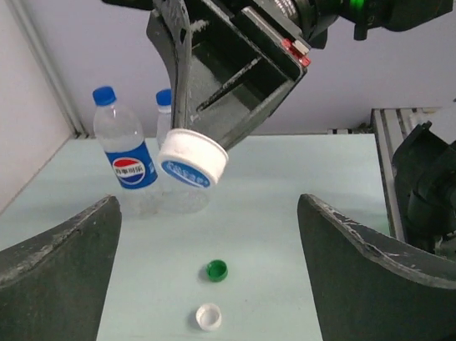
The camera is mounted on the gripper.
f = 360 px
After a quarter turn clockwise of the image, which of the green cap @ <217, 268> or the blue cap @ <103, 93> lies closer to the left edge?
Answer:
The green cap.
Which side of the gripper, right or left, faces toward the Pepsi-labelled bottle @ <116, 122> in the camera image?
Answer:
Left.
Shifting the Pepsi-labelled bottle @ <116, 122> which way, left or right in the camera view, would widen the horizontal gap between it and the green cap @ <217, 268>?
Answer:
Left.
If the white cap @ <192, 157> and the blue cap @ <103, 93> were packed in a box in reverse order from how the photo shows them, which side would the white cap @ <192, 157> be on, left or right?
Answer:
Left.
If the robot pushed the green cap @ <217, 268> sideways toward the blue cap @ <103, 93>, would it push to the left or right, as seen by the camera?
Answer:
Left.
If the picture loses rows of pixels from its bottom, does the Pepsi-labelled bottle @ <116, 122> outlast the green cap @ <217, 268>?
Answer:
Yes.
